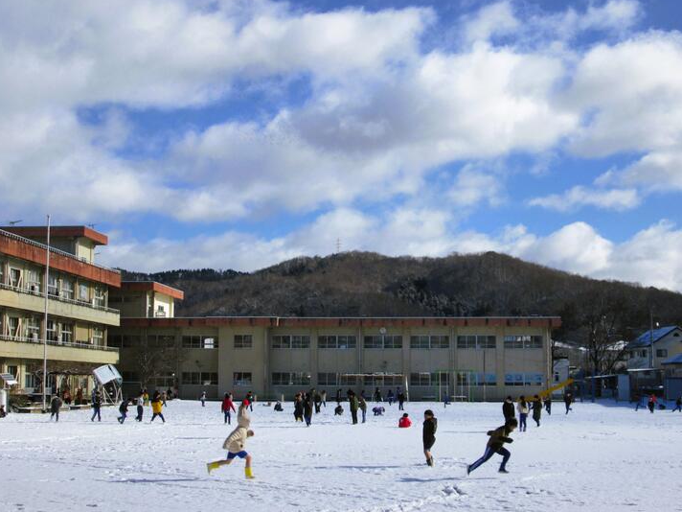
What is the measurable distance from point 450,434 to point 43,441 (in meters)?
14.6

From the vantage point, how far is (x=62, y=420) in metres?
41.4

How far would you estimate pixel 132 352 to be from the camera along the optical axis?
260ft

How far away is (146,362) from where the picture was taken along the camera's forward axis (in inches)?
2964

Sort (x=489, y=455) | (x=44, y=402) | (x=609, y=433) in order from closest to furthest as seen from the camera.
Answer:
(x=489, y=455) → (x=609, y=433) → (x=44, y=402)

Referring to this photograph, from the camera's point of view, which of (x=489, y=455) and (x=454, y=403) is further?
(x=454, y=403)

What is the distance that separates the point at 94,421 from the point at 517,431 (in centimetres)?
2043

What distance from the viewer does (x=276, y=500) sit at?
47.2 ft

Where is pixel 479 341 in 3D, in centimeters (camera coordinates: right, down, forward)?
(1296, 803, 7815)

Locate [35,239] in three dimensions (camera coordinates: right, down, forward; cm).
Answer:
(-2603, -143, 7085)

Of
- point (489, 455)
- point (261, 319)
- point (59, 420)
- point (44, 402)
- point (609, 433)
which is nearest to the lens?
point (489, 455)

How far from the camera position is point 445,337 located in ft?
258

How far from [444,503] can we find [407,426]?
22.8 m

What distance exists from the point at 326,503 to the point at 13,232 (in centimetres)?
6178

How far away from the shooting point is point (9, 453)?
2249cm

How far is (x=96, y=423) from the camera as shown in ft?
127

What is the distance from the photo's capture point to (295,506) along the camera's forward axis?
13.8 m

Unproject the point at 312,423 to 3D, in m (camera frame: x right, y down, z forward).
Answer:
(-1.36, 8.05, 40.04)

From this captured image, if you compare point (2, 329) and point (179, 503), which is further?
point (2, 329)

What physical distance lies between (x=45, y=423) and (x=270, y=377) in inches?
1625

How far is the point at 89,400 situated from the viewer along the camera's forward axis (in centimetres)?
6524

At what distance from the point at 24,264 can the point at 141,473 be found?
44815mm
